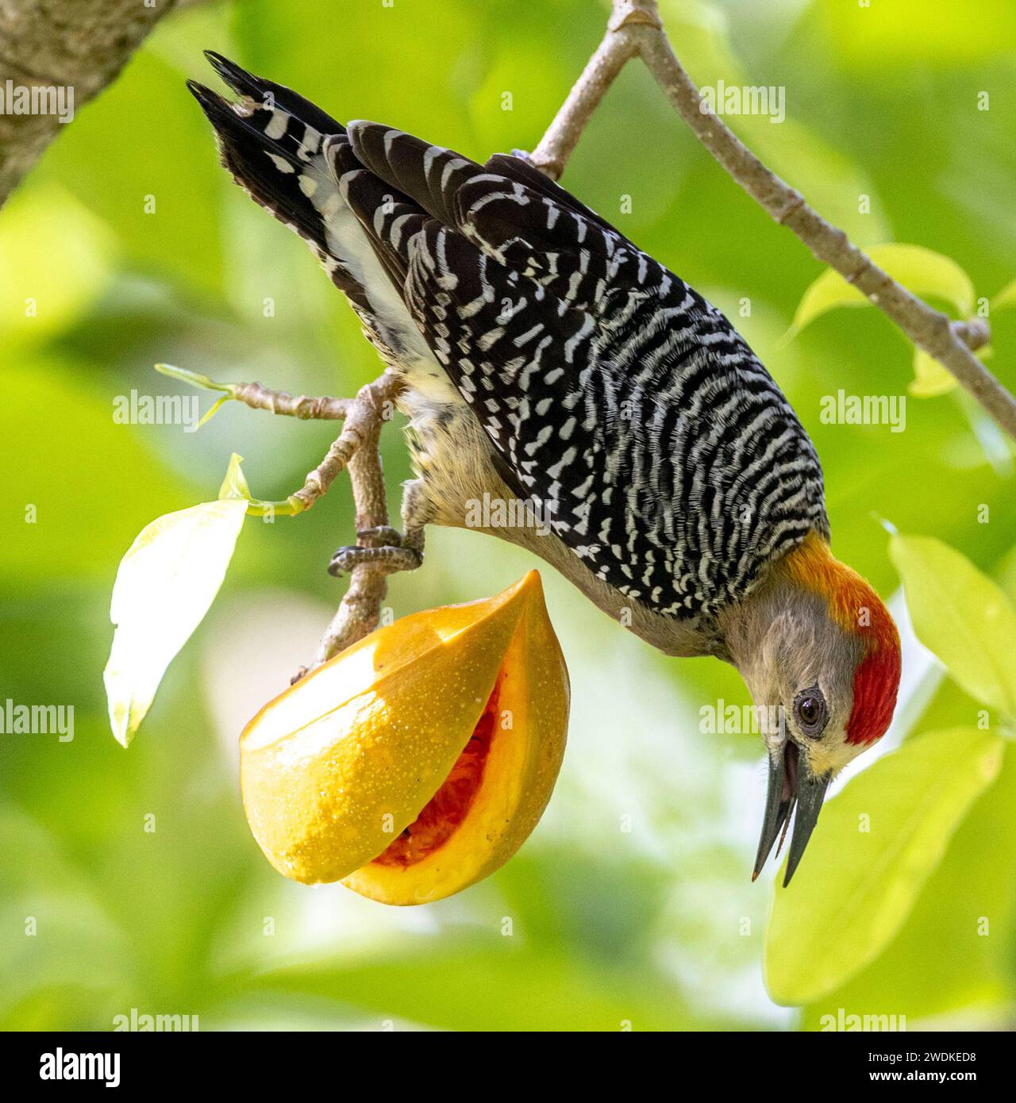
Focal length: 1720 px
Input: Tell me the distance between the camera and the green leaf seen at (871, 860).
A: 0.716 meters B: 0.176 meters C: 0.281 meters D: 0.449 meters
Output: C: 0.281 meters
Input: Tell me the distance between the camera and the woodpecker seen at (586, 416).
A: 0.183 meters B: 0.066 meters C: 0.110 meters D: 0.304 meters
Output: D: 0.304 meters
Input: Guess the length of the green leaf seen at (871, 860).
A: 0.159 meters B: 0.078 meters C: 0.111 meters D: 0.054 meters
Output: D: 0.054 meters
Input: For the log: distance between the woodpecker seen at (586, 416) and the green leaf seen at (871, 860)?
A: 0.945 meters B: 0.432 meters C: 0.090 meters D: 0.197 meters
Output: C: 0.090 meters
